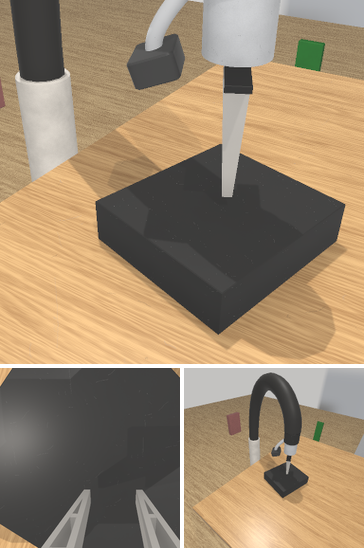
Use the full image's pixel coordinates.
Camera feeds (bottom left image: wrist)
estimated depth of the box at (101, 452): 13 centimetres
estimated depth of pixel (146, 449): 12 centimetres
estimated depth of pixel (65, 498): 14 centimetres
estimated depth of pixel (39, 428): 13 centimetres
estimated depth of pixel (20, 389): 12 centimetres
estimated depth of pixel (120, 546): 15 centimetres
